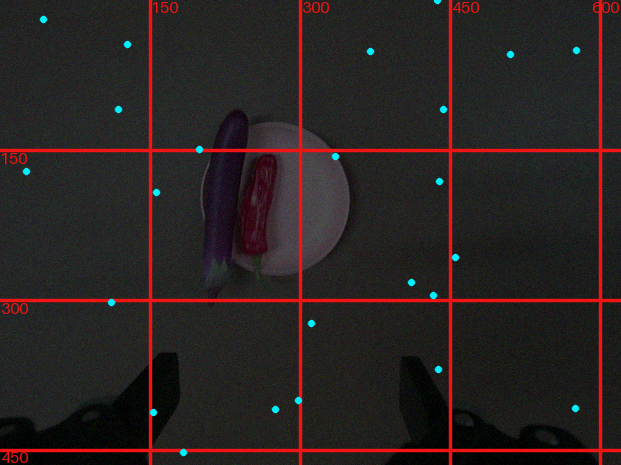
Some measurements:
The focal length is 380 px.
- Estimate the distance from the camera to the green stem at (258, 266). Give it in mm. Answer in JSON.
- {"estimate_mm": 504}
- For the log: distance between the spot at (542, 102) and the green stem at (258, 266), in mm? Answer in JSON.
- {"estimate_mm": 415}
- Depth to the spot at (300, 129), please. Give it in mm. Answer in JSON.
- {"estimate_mm": 468}
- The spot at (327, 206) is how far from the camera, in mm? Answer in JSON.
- {"estimate_mm": 506}
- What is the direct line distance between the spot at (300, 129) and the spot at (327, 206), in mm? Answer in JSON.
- {"estimate_mm": 107}
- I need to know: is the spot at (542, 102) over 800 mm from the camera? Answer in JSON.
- {"estimate": false}
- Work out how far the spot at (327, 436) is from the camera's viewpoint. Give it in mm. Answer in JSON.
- {"estimate_mm": 572}
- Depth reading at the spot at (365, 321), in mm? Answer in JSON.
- {"estimate_mm": 534}
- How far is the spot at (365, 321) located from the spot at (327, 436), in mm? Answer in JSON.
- {"estimate_mm": 196}
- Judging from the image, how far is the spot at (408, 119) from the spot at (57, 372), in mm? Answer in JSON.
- {"estimate_mm": 658}
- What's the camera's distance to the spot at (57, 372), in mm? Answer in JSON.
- {"estimate_mm": 596}
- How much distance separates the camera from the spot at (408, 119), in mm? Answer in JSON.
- {"estimate_mm": 480}
